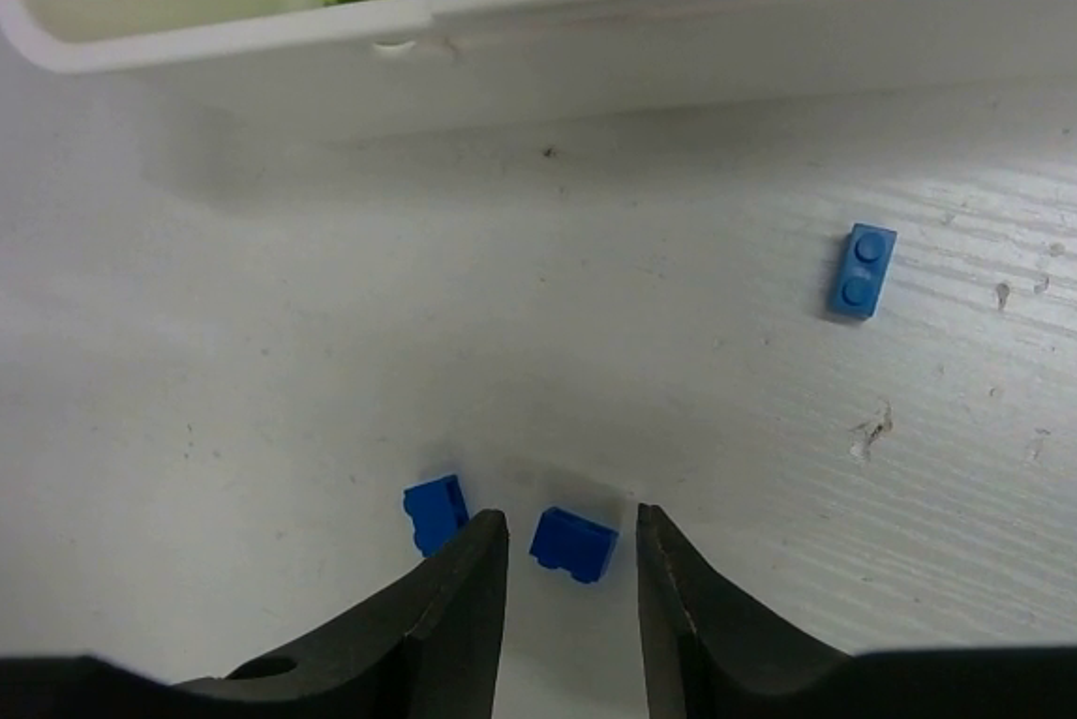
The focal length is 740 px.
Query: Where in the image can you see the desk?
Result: [743, 404]
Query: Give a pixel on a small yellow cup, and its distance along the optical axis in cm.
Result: Small yellow cup not visible
